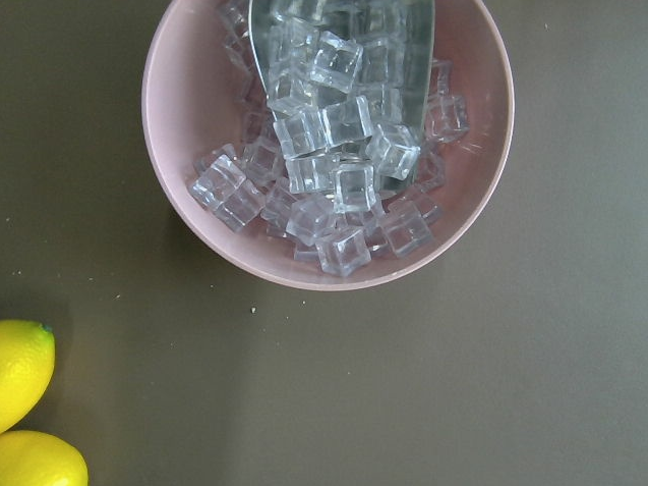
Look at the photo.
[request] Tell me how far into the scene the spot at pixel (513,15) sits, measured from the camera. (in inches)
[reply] Roughly 13.9 in from the viewpoint.
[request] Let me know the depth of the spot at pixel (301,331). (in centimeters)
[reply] Somewhere near 34.8 cm.
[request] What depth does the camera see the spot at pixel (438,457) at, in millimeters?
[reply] The depth is 350 mm.
